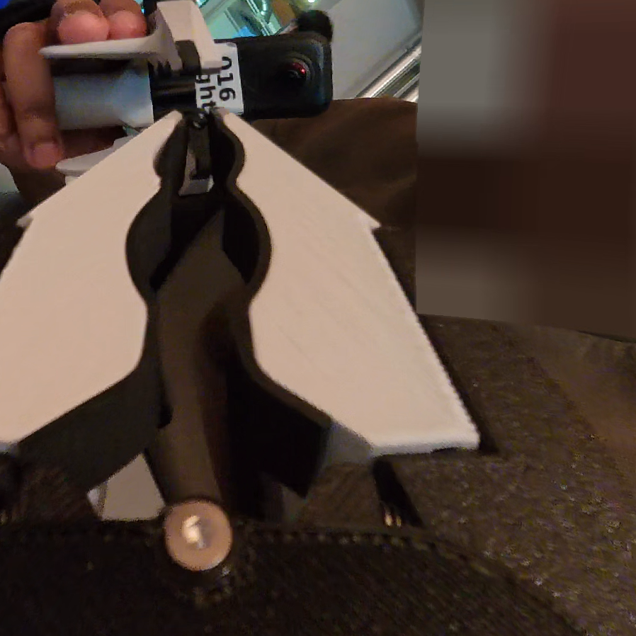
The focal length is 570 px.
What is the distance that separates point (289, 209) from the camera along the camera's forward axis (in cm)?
9.9

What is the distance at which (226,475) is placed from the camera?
31.2 cm

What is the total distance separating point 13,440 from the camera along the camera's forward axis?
6.4 cm

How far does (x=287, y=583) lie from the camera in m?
0.056

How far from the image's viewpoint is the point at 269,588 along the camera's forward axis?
56 mm

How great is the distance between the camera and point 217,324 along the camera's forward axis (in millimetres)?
353

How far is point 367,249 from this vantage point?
9.4cm

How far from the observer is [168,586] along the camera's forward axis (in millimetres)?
54
